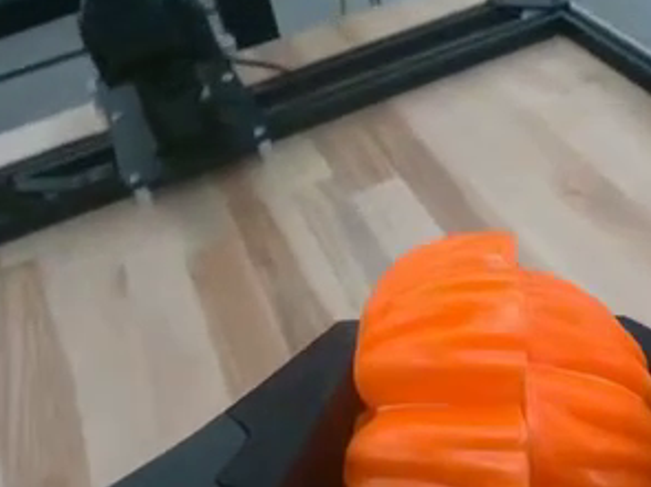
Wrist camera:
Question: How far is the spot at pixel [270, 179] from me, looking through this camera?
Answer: Approximately 23.6 in

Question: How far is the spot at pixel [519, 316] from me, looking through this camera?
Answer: Approximately 2.8 in

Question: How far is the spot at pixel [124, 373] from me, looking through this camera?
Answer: Approximately 18.9 in

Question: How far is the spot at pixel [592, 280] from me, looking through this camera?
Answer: Approximately 17.7 in

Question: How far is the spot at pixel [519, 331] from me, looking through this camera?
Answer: Approximately 2.7 in

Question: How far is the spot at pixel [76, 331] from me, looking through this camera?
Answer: Approximately 20.4 in

